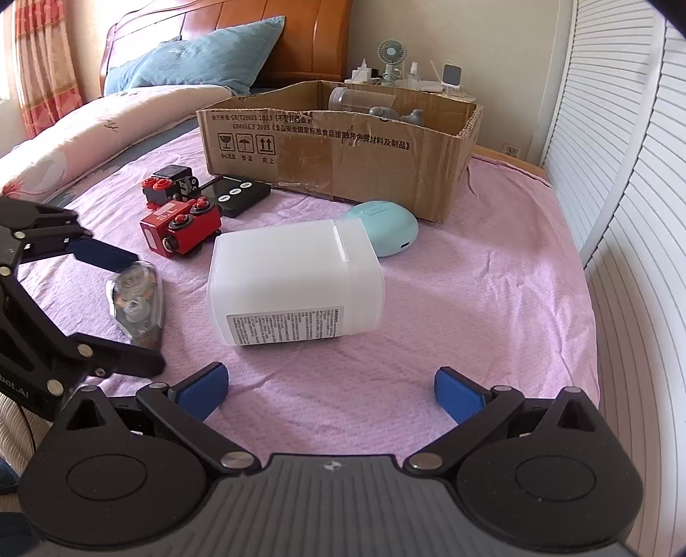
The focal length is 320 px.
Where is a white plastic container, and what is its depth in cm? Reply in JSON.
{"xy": [296, 281], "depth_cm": 14.4}
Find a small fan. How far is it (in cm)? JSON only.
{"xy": [390, 54], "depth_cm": 89.3}
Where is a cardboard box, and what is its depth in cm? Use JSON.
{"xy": [343, 146], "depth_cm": 22.9}
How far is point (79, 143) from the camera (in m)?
0.498
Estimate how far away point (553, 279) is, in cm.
20.1
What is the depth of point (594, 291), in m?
0.438
